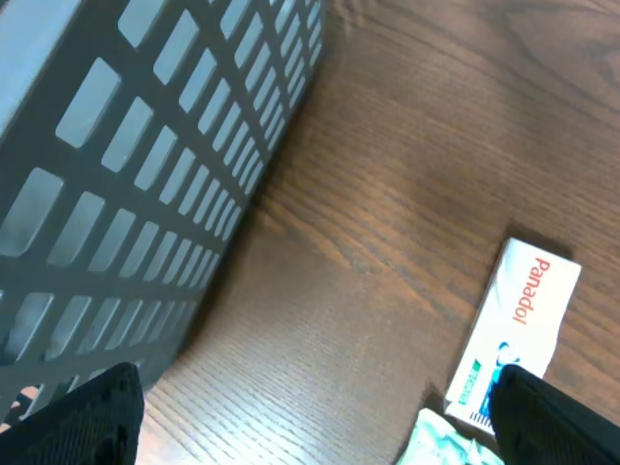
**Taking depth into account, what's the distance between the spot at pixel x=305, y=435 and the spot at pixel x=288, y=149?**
225 mm

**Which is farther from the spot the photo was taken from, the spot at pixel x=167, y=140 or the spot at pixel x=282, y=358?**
the spot at pixel x=282, y=358

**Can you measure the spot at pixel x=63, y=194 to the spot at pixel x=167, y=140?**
63 mm

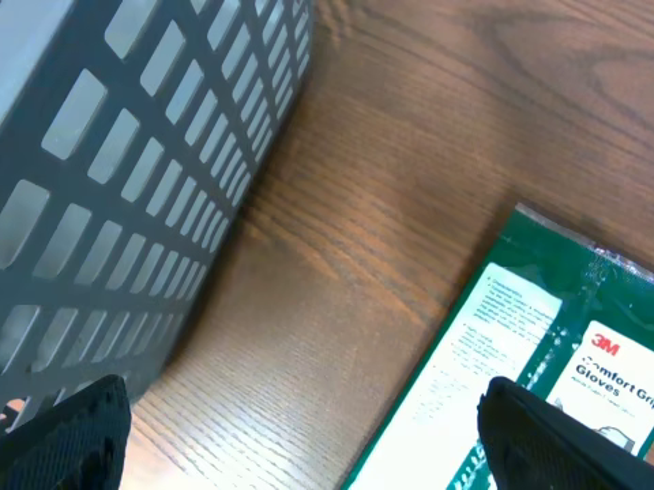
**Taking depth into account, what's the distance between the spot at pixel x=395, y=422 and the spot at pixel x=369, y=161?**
199 mm

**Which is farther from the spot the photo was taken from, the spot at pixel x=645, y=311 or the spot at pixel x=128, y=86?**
the spot at pixel x=645, y=311

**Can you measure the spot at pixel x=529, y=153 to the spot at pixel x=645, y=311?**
140 mm

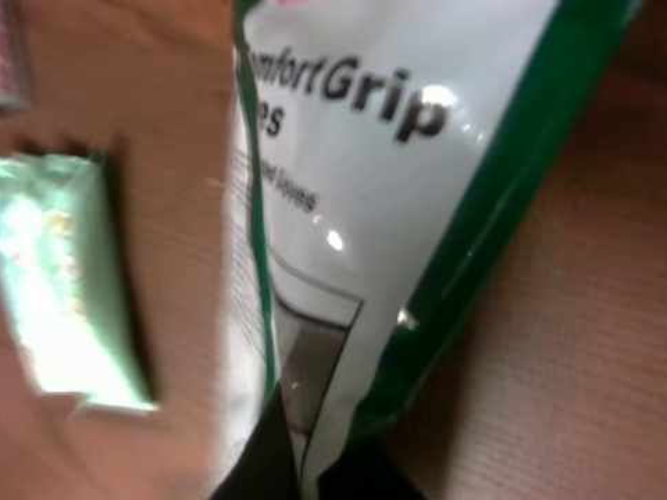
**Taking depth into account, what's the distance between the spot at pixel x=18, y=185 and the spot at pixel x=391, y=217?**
193 mm

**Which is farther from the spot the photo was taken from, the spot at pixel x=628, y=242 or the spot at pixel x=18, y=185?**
the spot at pixel x=18, y=185

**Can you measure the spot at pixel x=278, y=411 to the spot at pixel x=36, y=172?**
184 mm

